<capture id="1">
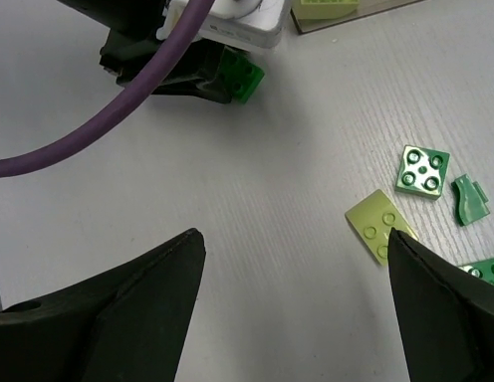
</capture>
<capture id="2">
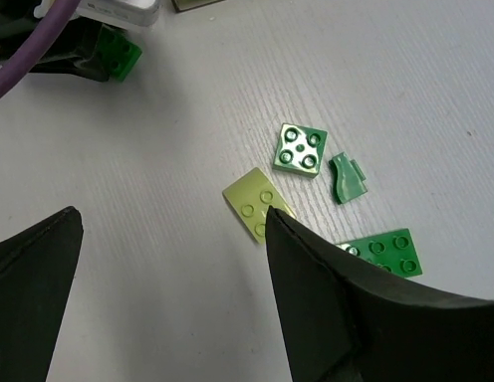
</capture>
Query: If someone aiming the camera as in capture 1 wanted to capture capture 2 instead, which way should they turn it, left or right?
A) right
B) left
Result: A
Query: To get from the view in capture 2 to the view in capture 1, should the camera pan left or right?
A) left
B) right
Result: A
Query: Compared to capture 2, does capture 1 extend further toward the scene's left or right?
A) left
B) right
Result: A
